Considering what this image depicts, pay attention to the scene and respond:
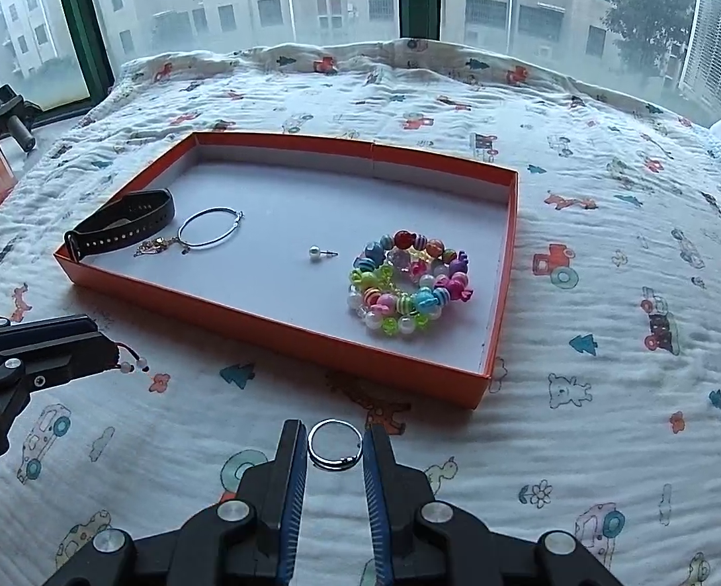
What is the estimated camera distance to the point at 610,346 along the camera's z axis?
211 millimetres

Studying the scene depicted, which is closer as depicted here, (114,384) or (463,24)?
(114,384)

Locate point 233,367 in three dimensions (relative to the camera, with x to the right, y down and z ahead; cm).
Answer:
(-6.8, 4.0, 20.9)

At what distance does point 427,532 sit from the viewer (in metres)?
0.070

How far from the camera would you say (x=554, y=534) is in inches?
2.56

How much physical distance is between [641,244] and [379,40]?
482 millimetres

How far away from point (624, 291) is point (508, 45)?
45.8 centimetres

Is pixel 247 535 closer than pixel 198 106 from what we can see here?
Yes

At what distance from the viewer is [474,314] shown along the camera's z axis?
230 millimetres

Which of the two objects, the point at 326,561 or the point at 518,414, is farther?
the point at 518,414

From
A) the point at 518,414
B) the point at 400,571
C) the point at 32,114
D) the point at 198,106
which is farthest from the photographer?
the point at 32,114

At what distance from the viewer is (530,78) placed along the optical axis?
1.635 feet

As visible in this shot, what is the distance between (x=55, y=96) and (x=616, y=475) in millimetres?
1132

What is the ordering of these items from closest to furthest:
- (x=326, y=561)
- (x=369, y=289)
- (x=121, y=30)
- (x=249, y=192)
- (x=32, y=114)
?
(x=326, y=561) < (x=369, y=289) < (x=249, y=192) < (x=121, y=30) < (x=32, y=114)

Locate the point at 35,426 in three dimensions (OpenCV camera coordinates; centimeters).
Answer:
(-19.5, 7.7, 17.6)

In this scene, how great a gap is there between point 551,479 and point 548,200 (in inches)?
9.40

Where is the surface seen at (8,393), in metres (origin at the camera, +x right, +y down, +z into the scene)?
(-0.125, 0.033, 0.101)

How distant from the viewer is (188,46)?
1.932 feet

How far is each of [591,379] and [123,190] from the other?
1.222 ft

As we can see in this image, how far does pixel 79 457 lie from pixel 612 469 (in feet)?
0.911

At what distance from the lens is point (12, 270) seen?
0.927 feet

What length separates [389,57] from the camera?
0.514 meters

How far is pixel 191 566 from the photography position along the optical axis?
2.15 inches
